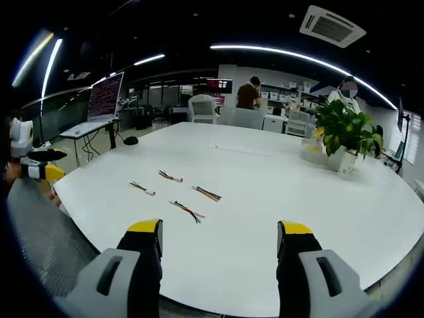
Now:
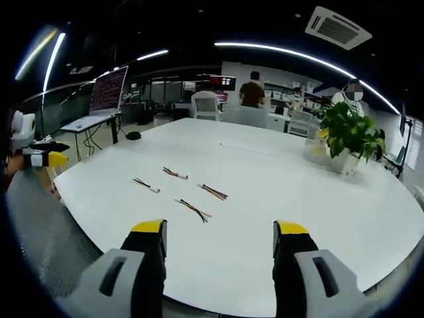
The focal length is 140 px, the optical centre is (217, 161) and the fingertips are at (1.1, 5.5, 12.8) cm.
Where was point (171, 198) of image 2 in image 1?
[166, 200]
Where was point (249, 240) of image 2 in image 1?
[243, 241]
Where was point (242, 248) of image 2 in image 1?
[236, 248]
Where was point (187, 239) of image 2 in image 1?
[181, 240]
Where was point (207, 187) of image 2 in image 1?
[201, 189]
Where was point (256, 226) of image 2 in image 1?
[251, 226]
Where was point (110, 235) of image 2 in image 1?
[108, 237]
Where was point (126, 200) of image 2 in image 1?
[123, 203]
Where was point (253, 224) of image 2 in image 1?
[247, 225]
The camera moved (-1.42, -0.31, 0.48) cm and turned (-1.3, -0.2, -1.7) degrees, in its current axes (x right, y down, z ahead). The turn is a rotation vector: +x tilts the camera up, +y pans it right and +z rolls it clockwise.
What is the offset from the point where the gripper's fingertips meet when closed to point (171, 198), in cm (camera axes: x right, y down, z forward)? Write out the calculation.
Same point in image 1: (166, 200)
Lens distortion: small
Corrected for the turn = (166, 200) rotated by (1.3, 0.2, 1.7) degrees = (166, 195)
Disparity in x = 166 - 171 = -5 px, too small to triangulate
Depth by eye: about 29.6 cm
Right of the camera: about -10.2 cm
Down from the camera: about 8.4 cm
From the fingertips = (right, down, depth) - fingertips = (-10.2, 8.4, 29.6) - (1.1, 5.5, 12.8) = (-11.3, 2.9, 16.8) cm
Between the fingers? no
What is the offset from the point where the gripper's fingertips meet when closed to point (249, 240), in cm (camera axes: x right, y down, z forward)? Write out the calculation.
Same point in image 1: (243, 241)
Lens distortion: too large to triangulate
Depth by eye: about 21.2 cm
Right of the camera: about 5.6 cm
Down from the camera: about 13.9 cm
From the fingertips = (right, down, depth) - fingertips = (5.6, 13.9, 21.2) - (1.1, 5.5, 12.8) = (4.5, 8.4, 8.4) cm
Between the fingers? no
